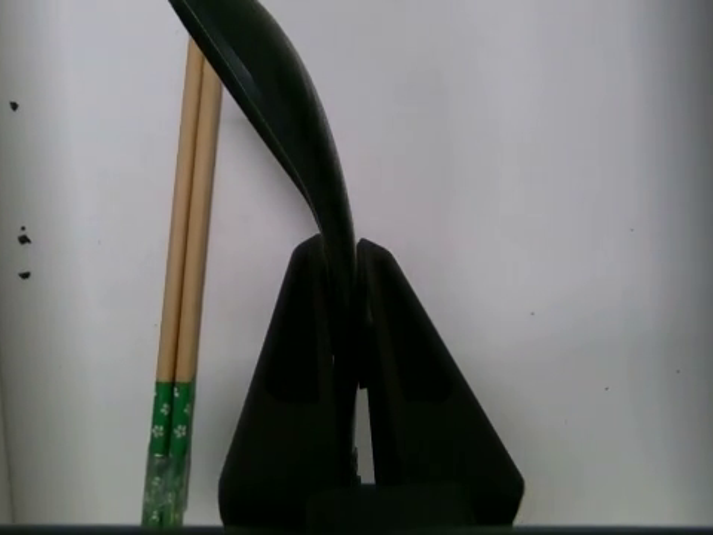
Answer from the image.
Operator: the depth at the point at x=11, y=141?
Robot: Roughly 16.6 centimetres from the viewpoint.
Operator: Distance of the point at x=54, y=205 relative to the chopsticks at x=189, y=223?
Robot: Around 5.1 centimetres, point to point.
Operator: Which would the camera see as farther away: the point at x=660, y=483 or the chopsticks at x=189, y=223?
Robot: The point at x=660, y=483 is the more distant one.
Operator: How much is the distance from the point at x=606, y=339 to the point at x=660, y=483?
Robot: It comes to 6.2 centimetres.
